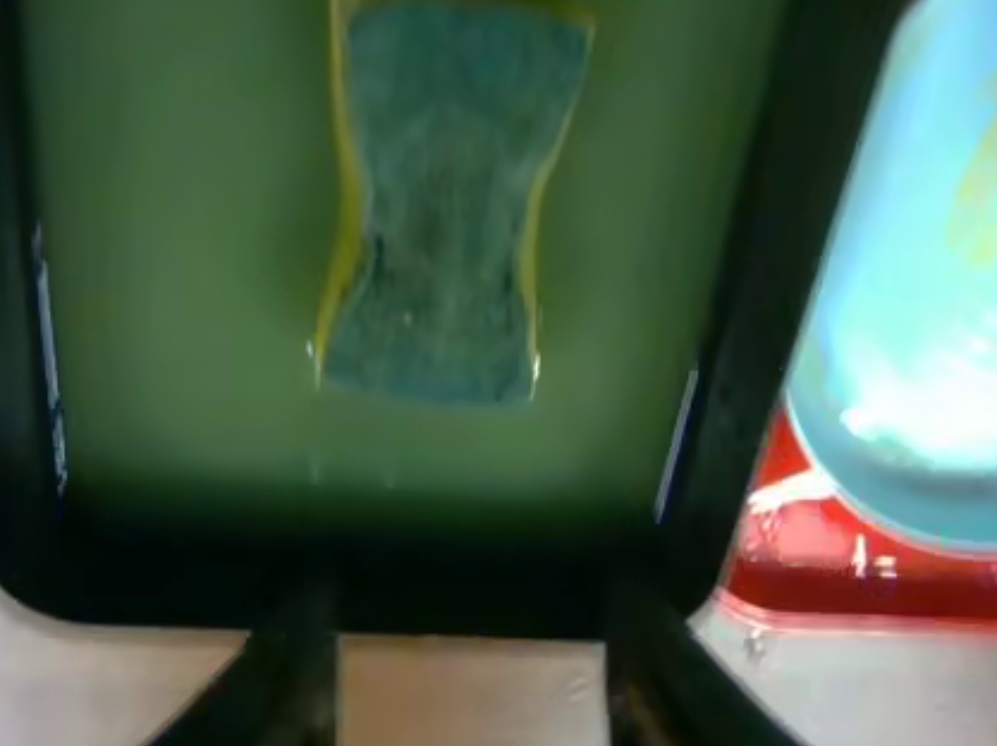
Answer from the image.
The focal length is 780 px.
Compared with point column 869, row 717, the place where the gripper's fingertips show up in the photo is higher.
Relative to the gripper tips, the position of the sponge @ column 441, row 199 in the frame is higher.
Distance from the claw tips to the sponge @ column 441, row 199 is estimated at 10.0 centimetres.
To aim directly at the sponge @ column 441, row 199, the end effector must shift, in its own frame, up.
